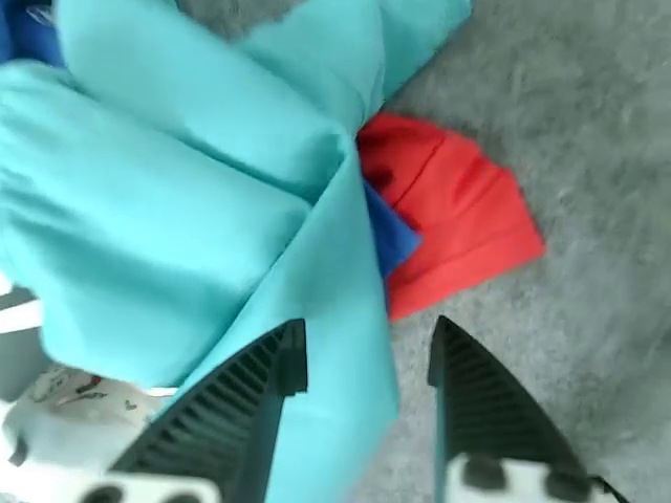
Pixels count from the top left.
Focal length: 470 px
What is the direct line distance between the blue shirt seen at <390, 236> and the teal shirt seen at <189, 209>? A rough figure will do. Answer: 87 millimeters
What is the direct line distance between the spot at pixel <535, 394> and the red shirt seen at <450, 220>? A rough figure will do. Answer: 107 millimeters
What is the direct line distance between the spot at pixel <540, 20> and the spot at pixel <104, 342>? A rough figure will do. Answer: 210 millimeters
What is the direct line distance between the spot at pixel <507, 178> and the spot at pixel <517, 366>? A rough figure will do. Answer: 96 millimeters
What is the direct line distance between the spot at pixel <575, 301> and the spot at pixel <440, 275>? A rough figure will do. Answer: 66 millimeters
Say which is more distant from the camera: the teal shirt seen at <189, 209> or the spot at pixel <507, 178>. Answer: The spot at pixel <507, 178>
